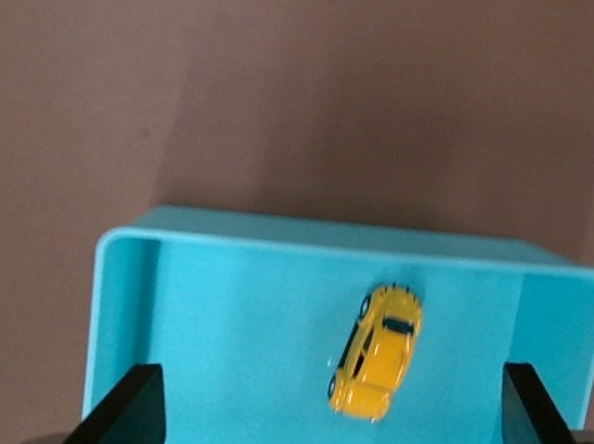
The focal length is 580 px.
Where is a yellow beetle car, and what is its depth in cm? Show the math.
Position in the image: (376, 357)
Opposite edges: (352, 416), (404, 288)
Apparent span = sqrt((404 - 352)**2 + (416 - 288)**2) = 138 px
Physical span ~ 10.0 cm
Depth = focal length * physical span / apparent span = 580 * 10.0 / 138 = 42.0 cm
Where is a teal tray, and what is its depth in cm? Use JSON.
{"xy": [236, 299], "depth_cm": 42.1}
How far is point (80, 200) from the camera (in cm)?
39.4
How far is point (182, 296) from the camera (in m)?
0.41
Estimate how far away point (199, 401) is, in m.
0.42
